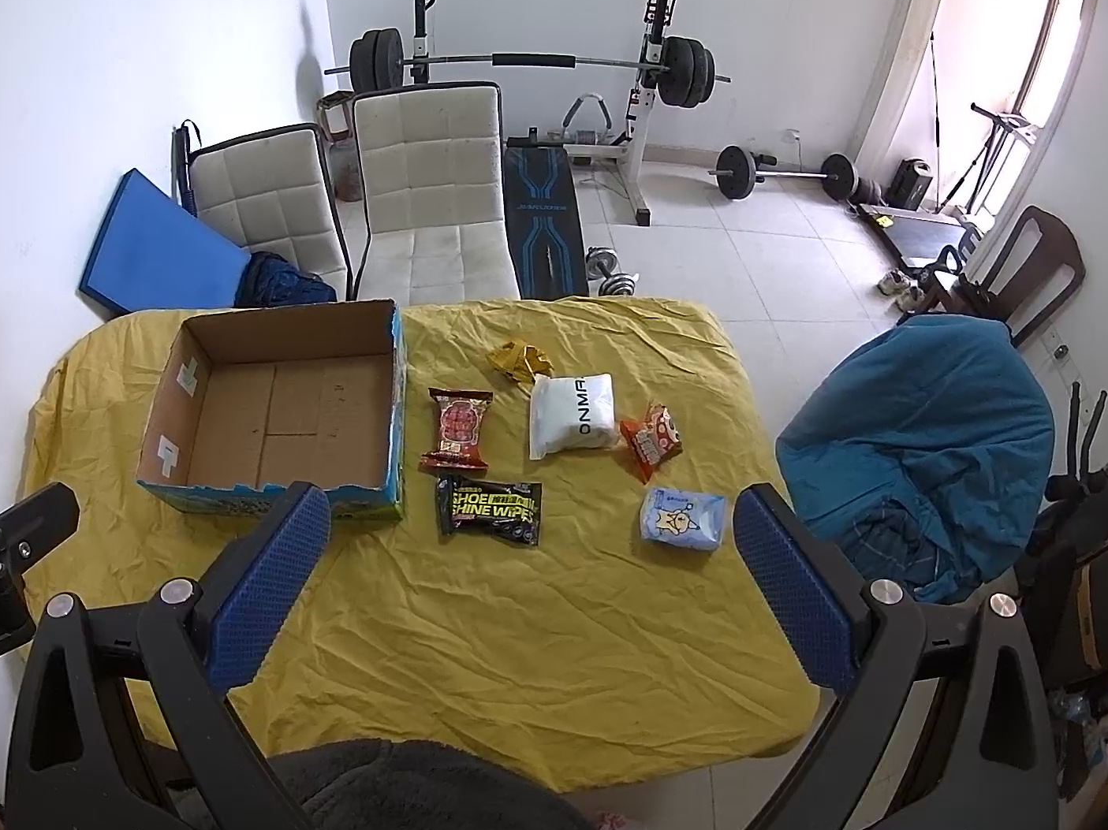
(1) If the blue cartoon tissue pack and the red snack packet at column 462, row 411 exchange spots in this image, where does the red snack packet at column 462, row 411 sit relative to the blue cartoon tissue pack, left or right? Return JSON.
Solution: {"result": "right"}
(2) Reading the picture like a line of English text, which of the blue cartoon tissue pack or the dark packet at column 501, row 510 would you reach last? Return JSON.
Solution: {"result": "the blue cartoon tissue pack"}
